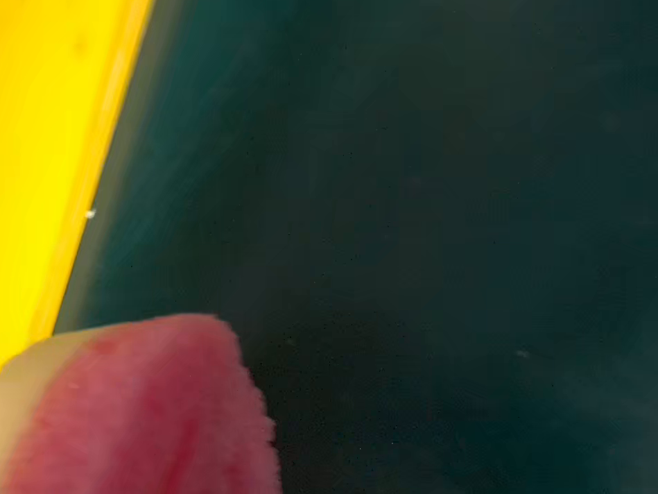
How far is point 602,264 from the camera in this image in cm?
11.0

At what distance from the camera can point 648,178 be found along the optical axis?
0.357 feet

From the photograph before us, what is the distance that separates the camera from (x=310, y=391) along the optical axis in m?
0.14

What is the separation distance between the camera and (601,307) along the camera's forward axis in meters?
0.11

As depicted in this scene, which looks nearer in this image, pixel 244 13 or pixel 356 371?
pixel 356 371

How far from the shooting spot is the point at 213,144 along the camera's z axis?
15.6cm

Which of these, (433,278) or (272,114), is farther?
(272,114)

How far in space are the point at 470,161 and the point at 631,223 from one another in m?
0.03

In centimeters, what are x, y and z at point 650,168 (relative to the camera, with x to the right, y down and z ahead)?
(5.7, -1.2, 10.9)

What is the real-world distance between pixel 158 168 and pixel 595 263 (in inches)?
5.12

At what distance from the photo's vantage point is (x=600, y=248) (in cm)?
11.1

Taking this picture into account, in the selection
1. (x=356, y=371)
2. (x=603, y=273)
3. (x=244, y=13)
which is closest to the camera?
(x=603, y=273)

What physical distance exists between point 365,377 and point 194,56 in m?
0.11

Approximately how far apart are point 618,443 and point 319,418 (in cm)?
6.6

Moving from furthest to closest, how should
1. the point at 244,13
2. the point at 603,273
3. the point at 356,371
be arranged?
the point at 244,13 > the point at 356,371 > the point at 603,273

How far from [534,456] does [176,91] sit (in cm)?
14.5

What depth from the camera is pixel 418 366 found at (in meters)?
0.12

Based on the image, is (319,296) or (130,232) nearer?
(319,296)

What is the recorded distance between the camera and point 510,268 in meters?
0.12

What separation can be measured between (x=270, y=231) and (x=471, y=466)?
8.0cm

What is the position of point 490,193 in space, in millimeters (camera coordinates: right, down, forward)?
(34, -10, 120)

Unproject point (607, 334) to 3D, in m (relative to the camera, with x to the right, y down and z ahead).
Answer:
(0.054, 0.018, 0.109)

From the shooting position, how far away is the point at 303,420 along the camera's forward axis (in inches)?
5.40
